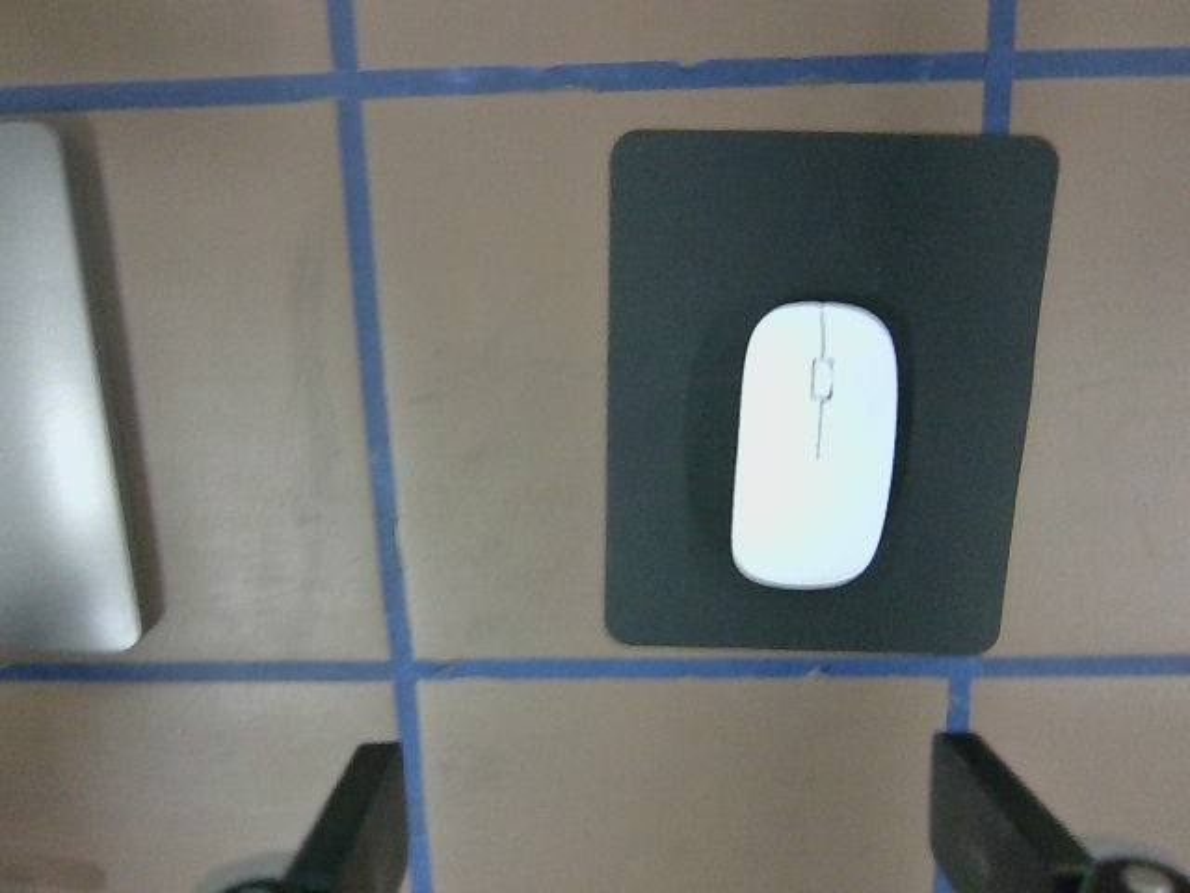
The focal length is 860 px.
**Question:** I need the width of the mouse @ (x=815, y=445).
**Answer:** 5.8 cm.

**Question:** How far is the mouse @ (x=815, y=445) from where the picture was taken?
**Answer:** 32.5 cm.

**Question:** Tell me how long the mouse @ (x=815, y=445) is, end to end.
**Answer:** 11.2 cm.

